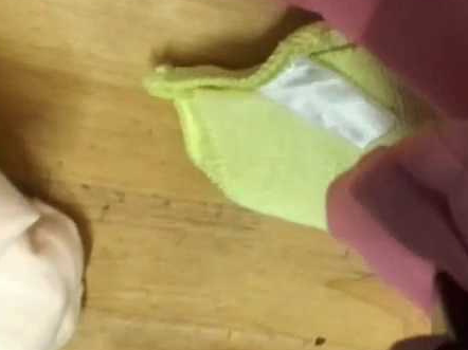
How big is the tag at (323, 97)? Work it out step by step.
Actual span ≈ 3.9 cm
Edges: (280, 74), (386, 132)
Span in the image = √((386 - 280)² + (132 - 74)²) = 121 px
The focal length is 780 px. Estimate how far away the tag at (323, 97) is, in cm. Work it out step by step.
Distance = focal length · actual span / span in the image = 780 · 3.9 / 121 = 25.1 cm
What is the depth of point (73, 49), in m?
0.250
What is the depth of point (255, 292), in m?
0.329
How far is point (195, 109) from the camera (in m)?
0.258
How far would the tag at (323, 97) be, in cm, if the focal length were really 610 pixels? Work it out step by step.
Distance = focal length · actual span / span in the image = 610 · 3.9 / 121 = 19.7 cm
